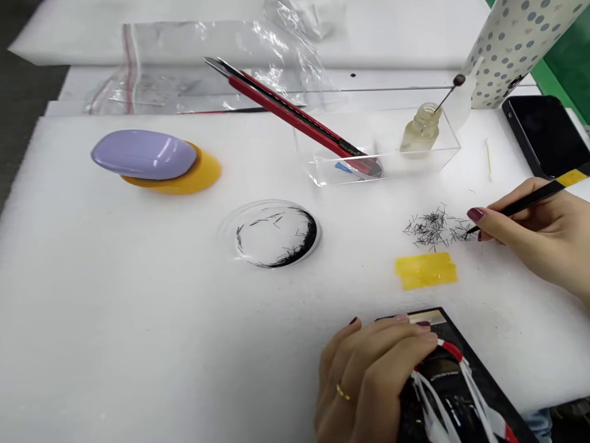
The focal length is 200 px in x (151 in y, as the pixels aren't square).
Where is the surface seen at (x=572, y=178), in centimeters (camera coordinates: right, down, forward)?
(16.6, -3.7, 6.2)

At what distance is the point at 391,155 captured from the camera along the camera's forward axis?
161 mm

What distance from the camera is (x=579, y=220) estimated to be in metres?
0.059

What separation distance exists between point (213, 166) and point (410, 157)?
18.7 cm

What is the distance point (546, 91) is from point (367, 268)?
0.414 m

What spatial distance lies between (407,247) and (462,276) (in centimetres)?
6.0

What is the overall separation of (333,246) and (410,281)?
7.9 centimetres

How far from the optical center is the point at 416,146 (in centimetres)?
13.3

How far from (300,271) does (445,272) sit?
126mm

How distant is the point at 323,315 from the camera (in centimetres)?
16.4

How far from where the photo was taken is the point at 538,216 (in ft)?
0.279

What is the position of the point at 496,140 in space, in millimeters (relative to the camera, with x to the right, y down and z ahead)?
(208, -123, 147)

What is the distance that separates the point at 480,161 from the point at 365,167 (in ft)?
0.423

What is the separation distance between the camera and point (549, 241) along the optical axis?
68 millimetres

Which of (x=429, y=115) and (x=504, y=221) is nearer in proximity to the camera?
(x=504, y=221)

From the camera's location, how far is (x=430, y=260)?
143mm

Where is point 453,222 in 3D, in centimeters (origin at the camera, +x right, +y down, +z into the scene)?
(14.0, 0.1, 14.4)

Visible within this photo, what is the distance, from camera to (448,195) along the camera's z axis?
0.501 feet

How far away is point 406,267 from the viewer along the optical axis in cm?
14.9
